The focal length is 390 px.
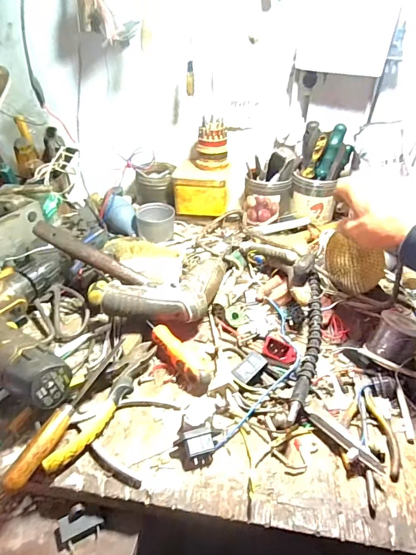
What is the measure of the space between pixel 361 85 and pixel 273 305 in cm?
38.4

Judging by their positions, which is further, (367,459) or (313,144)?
(313,144)

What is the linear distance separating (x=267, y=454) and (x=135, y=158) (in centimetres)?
54.4

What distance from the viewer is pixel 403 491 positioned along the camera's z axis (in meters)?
0.339

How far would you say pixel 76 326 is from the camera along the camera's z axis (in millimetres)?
512

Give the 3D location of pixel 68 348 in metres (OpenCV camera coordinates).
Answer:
(-0.173, 0.088, 0.482)

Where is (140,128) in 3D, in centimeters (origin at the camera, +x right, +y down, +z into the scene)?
(-12.9, -28.7, 74.8)

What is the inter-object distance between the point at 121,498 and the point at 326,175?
556mm

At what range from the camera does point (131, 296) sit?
466 millimetres

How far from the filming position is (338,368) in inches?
17.66

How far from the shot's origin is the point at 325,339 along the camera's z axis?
1.611 ft

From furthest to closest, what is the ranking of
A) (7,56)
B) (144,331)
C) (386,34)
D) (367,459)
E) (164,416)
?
(7,56) > (386,34) > (144,331) > (164,416) > (367,459)

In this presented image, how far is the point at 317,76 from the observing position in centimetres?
62.7

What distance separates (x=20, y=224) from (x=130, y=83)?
1.053ft

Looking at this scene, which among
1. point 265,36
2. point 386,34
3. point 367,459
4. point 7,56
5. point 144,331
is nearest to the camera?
point 367,459

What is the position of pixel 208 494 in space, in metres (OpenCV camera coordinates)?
(0.001, 0.190, 0.340)

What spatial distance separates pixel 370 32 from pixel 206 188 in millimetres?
332

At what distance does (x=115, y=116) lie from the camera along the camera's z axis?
2.464ft

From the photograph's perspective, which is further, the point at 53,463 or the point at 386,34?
the point at 386,34

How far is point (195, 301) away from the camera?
1.550 feet

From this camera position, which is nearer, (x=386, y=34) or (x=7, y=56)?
(x=386, y=34)

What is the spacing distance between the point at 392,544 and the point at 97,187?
0.759 meters

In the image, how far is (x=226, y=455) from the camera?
0.369 metres
